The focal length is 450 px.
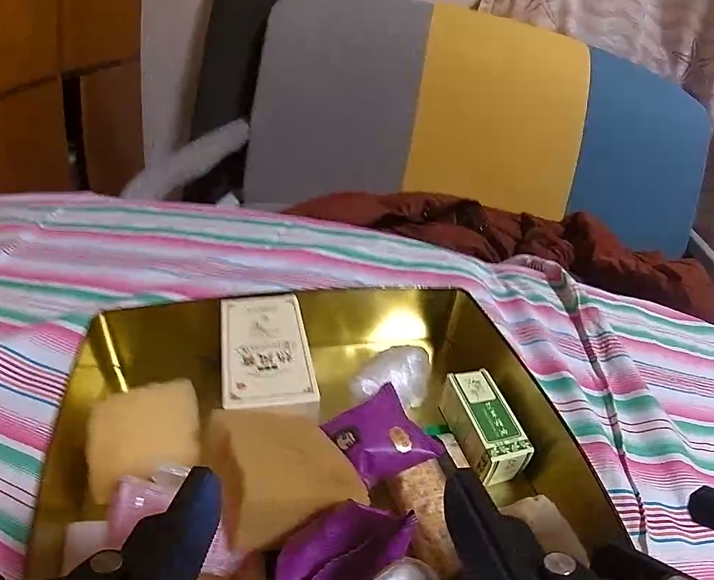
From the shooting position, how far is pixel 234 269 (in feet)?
1.371

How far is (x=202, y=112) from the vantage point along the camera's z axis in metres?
1.073

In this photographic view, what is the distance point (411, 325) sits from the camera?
13.42 inches

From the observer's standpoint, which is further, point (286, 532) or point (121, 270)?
point (121, 270)

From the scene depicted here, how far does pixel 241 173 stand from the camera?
1.076 meters

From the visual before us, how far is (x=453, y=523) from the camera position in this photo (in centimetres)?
9.9

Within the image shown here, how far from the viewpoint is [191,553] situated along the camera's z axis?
8.0cm

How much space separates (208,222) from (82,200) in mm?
228

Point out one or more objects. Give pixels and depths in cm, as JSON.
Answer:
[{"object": "gold tray", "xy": [510, 362], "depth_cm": 27.4}, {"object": "purple snack packet", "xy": [342, 544], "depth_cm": 13.1}]

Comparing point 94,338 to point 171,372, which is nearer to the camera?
point 94,338

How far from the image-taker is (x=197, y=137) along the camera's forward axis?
1.103m

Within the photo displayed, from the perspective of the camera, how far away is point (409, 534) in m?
0.133

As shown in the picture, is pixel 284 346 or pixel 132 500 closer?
pixel 132 500

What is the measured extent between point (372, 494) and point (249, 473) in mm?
98

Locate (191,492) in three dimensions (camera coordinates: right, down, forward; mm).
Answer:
(-39, 47, 93)

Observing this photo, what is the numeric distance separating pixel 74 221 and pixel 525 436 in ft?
1.820

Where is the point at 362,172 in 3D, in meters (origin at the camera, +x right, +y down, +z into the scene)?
(0.015, -0.268, 0.990)

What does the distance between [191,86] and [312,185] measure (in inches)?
24.41
